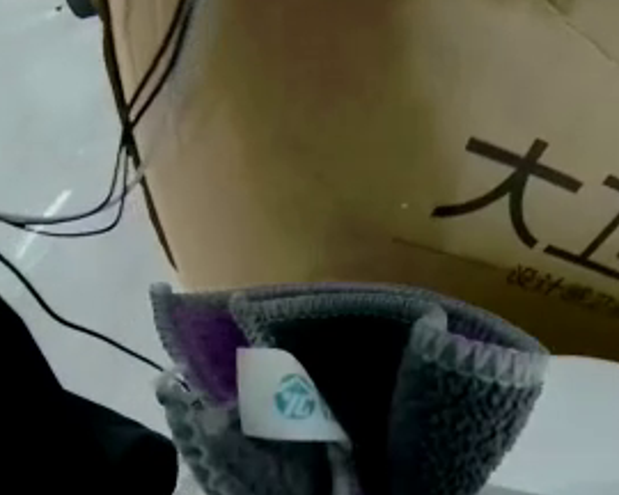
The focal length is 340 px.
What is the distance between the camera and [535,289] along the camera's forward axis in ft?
0.789

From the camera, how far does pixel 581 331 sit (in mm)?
254

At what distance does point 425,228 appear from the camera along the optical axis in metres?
0.234

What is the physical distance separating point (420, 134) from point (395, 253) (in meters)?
0.095

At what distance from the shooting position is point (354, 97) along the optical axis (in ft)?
0.627

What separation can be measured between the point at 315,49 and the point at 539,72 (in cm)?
11.8

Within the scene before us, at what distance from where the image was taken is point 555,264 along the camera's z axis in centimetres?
21.9

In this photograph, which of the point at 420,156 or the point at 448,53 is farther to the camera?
the point at 420,156

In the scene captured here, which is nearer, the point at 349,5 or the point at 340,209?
the point at 349,5

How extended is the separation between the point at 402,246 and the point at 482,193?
71 mm

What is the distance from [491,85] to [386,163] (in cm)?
7.7

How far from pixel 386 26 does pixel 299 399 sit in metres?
0.175

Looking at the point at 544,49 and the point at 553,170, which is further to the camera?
the point at 553,170

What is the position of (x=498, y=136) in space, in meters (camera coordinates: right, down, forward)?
(0.104, -0.068, 0.178)

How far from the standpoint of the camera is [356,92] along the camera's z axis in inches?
7.45

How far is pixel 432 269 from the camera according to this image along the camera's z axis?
0.256 m

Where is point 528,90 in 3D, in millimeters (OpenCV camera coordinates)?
(111, -89, 157)

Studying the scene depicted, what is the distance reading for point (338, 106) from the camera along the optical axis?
197mm

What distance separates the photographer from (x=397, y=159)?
0.208m

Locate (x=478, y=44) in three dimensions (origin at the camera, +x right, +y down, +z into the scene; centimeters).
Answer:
(7.8, -10.6, 15.3)

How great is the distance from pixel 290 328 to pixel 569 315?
0.282 m

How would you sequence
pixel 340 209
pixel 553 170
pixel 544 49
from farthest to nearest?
pixel 340 209
pixel 553 170
pixel 544 49

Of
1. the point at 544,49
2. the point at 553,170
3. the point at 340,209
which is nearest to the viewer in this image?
the point at 544,49
